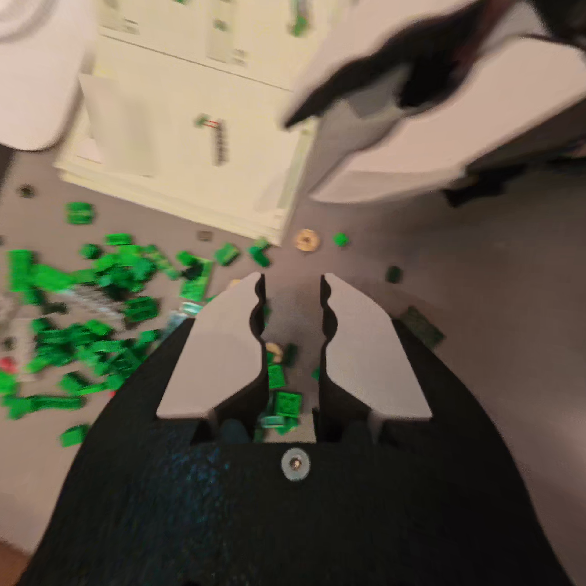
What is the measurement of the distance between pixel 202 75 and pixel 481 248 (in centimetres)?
23.9

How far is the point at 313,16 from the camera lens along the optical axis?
0.162m

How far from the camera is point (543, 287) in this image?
0.575 ft

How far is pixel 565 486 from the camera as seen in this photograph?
17.1 cm

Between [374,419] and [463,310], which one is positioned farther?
[463,310]

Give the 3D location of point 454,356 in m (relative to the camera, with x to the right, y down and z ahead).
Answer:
(0.116, 0.046, 0.177)

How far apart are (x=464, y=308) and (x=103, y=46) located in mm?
328

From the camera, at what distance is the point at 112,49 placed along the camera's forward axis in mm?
182

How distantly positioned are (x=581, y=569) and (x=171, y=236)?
0.374 m

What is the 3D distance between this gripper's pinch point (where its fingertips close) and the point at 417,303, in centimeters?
9.9

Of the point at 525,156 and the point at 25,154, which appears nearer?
the point at 525,156

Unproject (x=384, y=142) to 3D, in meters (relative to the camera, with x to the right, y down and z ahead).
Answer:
(0.034, -0.056, 0.092)

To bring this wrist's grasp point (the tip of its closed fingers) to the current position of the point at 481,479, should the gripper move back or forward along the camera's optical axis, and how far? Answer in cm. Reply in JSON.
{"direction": "back", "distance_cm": 9.3}

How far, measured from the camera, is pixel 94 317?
0.609 feet

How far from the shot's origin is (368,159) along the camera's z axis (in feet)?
0.309

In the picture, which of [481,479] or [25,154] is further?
[25,154]

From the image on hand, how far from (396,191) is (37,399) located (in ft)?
0.903

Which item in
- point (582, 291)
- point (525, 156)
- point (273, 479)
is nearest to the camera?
point (273, 479)

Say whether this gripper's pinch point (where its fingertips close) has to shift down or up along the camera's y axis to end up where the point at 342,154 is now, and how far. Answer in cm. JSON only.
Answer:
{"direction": "up", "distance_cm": 9.4}

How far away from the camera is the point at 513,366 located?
175mm

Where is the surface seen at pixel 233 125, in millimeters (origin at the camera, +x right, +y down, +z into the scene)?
(-45, -126, 184)

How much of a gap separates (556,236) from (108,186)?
33.3 centimetres

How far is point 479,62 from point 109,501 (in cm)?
15.6

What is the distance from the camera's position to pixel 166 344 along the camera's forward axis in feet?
0.272

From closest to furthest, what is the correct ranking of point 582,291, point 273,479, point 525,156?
point 273,479 → point 525,156 → point 582,291

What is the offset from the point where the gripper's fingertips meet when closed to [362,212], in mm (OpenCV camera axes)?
(51, -50, 38)

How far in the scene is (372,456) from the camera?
2.00 inches
